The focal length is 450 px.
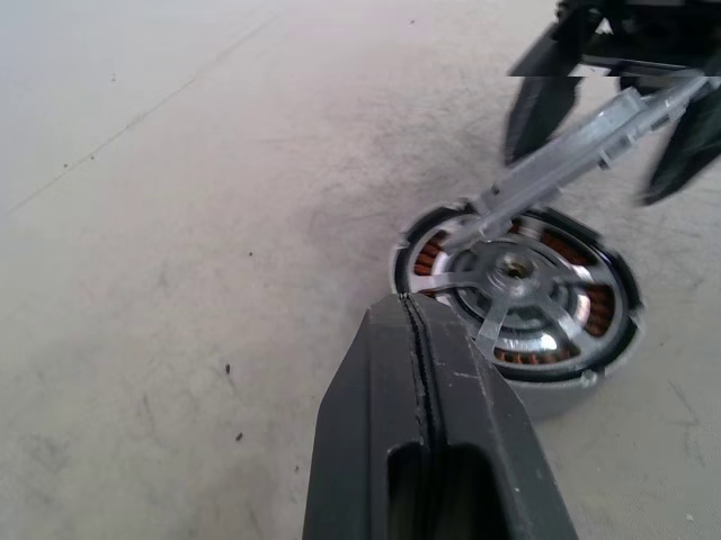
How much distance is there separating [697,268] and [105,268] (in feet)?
0.893

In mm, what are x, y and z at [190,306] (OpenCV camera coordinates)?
(-72, 14, 186)

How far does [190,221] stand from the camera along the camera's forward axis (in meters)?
0.221

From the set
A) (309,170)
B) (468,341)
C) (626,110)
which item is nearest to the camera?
(468,341)

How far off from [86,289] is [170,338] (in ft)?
0.172

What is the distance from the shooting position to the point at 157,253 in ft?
0.678

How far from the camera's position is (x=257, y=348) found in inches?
6.81

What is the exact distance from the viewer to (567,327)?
0.491 ft

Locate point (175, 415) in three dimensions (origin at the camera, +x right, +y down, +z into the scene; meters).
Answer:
(-0.066, 0.050, 0.155)

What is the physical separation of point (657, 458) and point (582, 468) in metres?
0.027

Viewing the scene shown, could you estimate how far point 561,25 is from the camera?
0.175 meters

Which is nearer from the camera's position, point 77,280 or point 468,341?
point 468,341

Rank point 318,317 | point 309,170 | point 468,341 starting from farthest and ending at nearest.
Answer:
point 309,170 > point 318,317 > point 468,341

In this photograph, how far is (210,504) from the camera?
0.446 feet

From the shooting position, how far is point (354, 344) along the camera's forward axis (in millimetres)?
80

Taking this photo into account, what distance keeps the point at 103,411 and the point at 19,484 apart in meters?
0.030

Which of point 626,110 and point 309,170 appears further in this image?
point 309,170

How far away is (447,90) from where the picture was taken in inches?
11.86

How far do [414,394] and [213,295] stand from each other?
14.6 centimetres

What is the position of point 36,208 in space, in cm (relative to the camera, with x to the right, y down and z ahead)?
(-17.3, -3.5, 23.1)

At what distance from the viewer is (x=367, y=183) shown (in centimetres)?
23.9

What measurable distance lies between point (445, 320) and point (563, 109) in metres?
0.157

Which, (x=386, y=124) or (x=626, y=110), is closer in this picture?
(x=626, y=110)
